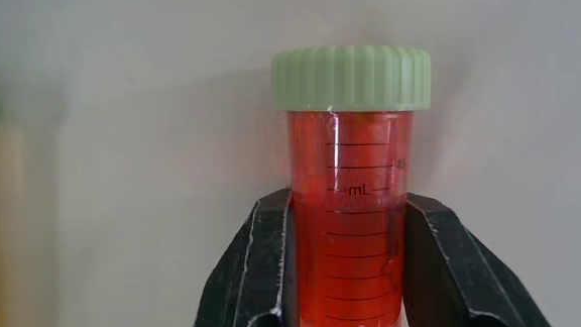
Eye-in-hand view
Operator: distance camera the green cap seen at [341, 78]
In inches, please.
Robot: The depth is 3.0 in.
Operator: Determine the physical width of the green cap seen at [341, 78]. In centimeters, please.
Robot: My estimate is 1.2 cm.
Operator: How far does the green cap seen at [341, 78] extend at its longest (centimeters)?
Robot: 3.3 cm, roughly.
